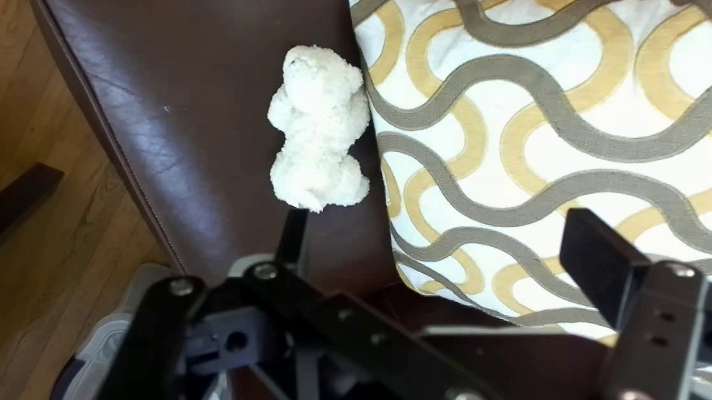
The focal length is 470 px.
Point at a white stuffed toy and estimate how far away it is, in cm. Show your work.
Location: (319, 129)
Opposite edges: (318, 46), (318, 212)
Apparent span = 212 - 46 = 166 px
True span ≈ 16.5 cm
Depth = focal length * true span / apparent span = 470 * 16.5 / 166 = 46.7 cm
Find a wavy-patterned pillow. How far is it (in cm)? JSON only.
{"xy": [539, 139], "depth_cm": 39.0}
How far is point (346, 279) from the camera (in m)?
0.616
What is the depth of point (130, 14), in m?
0.464
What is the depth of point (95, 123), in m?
0.517
